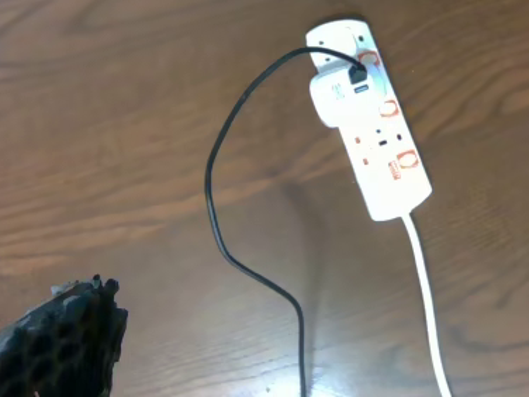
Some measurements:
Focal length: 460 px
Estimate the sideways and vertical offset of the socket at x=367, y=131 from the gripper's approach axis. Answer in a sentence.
The in-plane displacement from the gripper axis to the socket at x=367, y=131 amounts to 36 mm to the right and 107 mm down.
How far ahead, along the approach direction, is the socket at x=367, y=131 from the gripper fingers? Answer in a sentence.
The along-axis distance from the fingertips to the socket at x=367, y=131 works out to 343 mm.
